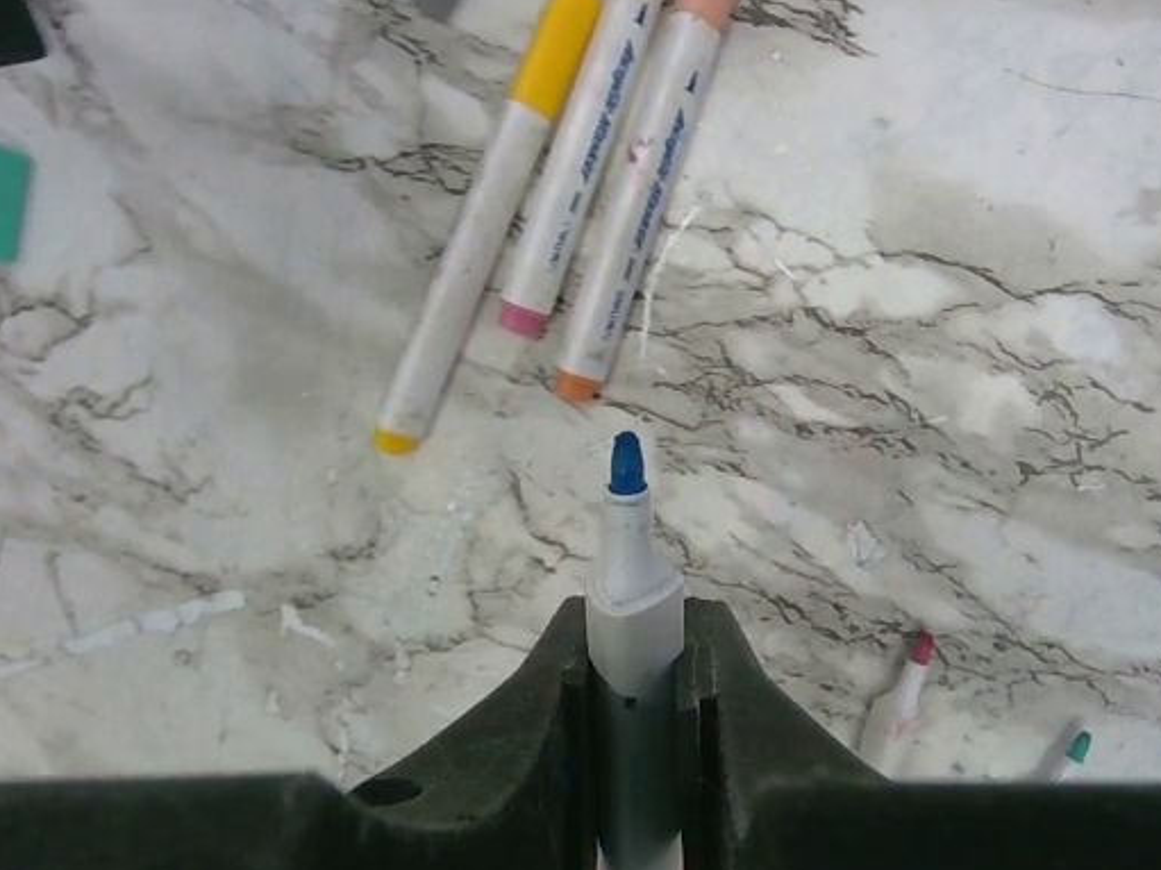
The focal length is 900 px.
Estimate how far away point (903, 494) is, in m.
0.22
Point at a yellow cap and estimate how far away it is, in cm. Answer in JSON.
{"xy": [564, 26], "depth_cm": 20.8}
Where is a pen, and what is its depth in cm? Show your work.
Position in the image: (666, 121)
Edges: (620, 165), (674, 184)
Span in the image = √((674 - 620)² + (184 - 165)²) = 57 px
Actual span ≈ 1.3 cm
Depth = focal length · actual span / span in the image = 900 · 1.3 / 57 = 20.5 cm
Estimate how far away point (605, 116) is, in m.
0.21
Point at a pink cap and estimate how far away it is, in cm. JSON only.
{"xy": [525, 321], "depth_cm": 22.1}
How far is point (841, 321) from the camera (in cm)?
21.7
